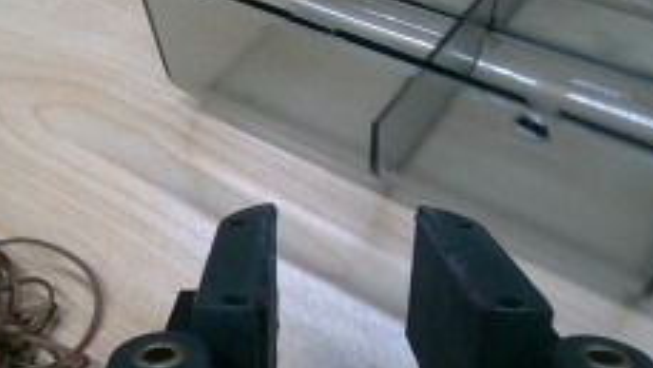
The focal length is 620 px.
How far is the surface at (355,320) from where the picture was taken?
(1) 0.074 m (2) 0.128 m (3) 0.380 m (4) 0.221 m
2
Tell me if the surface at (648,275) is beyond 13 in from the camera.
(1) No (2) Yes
1
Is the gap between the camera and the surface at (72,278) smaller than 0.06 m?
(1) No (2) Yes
1
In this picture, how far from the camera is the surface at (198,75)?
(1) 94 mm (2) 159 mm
2
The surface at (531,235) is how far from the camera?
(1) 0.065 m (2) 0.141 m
2
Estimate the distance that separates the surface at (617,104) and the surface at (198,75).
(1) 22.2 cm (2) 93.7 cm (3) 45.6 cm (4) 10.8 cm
4
